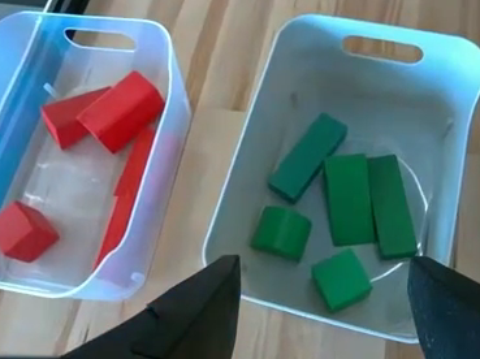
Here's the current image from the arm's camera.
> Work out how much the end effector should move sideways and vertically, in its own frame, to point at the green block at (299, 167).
left 0.2 inches; down 1.1 inches
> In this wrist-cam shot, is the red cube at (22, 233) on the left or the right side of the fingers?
left
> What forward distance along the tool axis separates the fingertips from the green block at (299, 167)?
8.4 inches
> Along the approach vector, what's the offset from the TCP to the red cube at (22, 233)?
6.9 inches
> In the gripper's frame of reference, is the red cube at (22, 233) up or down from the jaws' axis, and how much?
down 2.6 inches
